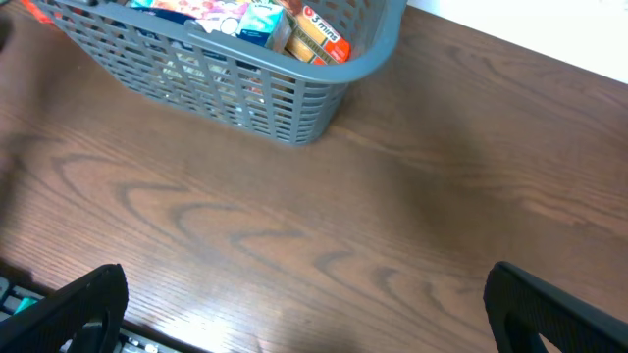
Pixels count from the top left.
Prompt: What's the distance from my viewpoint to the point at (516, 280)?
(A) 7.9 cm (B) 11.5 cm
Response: (A) 7.9 cm

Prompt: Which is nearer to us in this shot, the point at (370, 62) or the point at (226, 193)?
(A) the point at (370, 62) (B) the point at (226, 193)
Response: (A) the point at (370, 62)

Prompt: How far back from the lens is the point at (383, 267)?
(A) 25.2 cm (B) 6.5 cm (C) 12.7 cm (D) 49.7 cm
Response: (D) 49.7 cm

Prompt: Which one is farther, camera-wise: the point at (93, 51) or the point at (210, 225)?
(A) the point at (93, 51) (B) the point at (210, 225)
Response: (B) the point at (210, 225)

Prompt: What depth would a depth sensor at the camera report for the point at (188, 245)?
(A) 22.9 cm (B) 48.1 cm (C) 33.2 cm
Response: (B) 48.1 cm

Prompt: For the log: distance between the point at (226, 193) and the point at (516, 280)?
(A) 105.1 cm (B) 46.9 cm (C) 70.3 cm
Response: (B) 46.9 cm

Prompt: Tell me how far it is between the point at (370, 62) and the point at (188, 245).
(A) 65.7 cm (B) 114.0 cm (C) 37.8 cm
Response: (C) 37.8 cm

